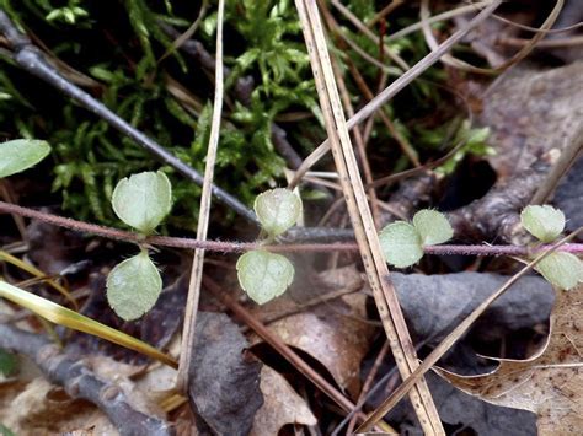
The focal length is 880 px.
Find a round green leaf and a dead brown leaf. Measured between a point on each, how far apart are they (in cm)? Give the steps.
Round green leaf: at (133, 286), depth ~ 12.2 cm
Dead brown leaf: at (331, 328), depth ~ 14.5 cm
Gap across the image ~ 3.0 cm
Depth gap = 14.5 - 12.2 = 2.3 cm
Straight-line distance = sqrt(gap across the image**2 + depth gap**2) = sqrt(3.0**2 + 2.3**2) = 3.8 cm
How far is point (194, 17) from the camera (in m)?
0.154
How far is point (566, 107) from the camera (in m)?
0.162
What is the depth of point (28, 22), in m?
0.149
